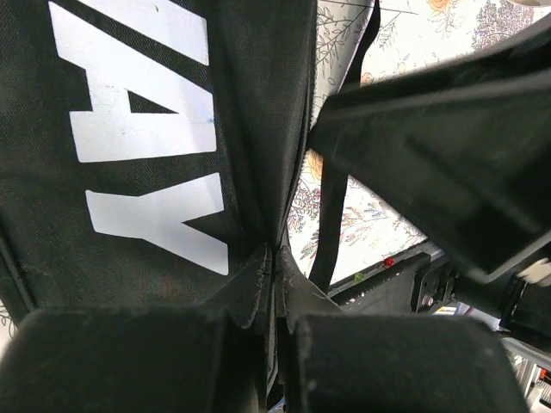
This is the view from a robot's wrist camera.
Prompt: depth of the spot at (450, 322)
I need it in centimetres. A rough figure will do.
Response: 3 centimetres

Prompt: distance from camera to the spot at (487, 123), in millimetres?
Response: 100 millimetres

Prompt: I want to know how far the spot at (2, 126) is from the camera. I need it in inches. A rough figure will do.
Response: 5 inches

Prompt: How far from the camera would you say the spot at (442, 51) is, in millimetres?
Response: 289 millimetres

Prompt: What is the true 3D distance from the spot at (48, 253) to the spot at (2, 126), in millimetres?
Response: 52 millimetres

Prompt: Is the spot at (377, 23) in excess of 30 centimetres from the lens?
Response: No

